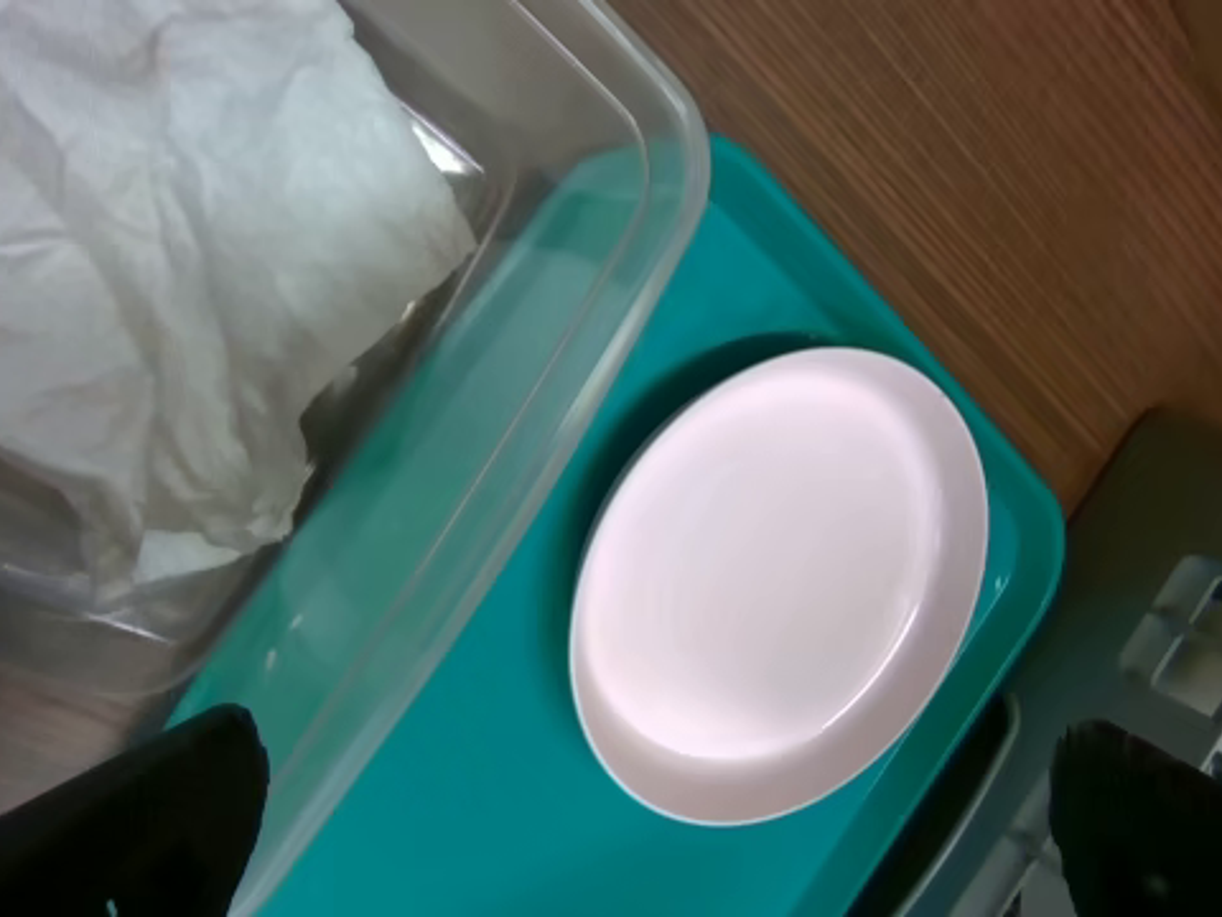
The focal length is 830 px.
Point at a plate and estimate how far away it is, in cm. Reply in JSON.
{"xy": [780, 571], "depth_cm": 32.1}
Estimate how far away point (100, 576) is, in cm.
19.6
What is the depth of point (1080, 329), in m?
0.377
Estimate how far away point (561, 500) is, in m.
0.275
